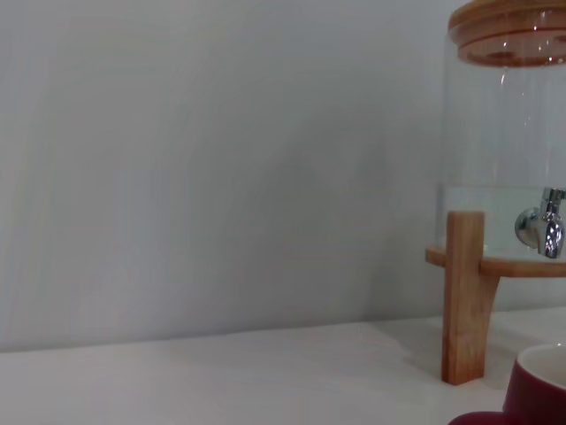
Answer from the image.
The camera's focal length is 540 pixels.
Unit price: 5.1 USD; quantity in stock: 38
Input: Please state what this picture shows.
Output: The picture shows a clear drink dispenser on a wooden stand and part of a red cup on a white surface against a pale wall.
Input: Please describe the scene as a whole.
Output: A white surface extends in front of a plain, pale grey wall, and much of the left side is empty. On the right stands a transparent dispenser with a wooden lid, a metallic tap and a wooden stand. Part of a red cup is visible in front of it.
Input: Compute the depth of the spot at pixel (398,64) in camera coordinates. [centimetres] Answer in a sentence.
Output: The depth of the spot at pixel (398,64) is 61.6 cm.
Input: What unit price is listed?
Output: 5.1 USD
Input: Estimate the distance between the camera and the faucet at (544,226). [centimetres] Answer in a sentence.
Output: The distance between the camera and the faucet at (544,226) comes out to 39.1 cm.
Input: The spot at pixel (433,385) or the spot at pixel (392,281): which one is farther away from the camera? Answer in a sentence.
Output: Of the spot at pixel (433,385) and the spot at pixel (392,281), the one farther from the camera is the spot at pixel (392,281).
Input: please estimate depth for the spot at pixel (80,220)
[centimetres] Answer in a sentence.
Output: By my estimate, the spot at pixel (80,220) is 50.8 cm from the camera.
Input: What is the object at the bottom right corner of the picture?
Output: It is a dark red cup with a pale interior.
